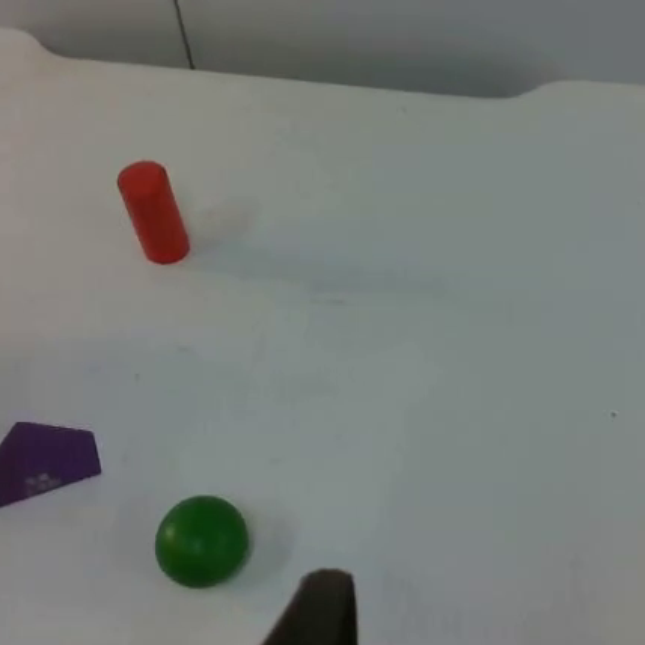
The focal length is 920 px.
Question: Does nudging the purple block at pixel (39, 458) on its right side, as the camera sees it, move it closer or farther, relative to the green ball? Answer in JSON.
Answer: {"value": "farther"}

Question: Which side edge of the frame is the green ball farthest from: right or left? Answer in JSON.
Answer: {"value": "right"}

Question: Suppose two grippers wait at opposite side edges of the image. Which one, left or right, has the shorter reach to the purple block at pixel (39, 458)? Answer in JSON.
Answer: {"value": "left"}

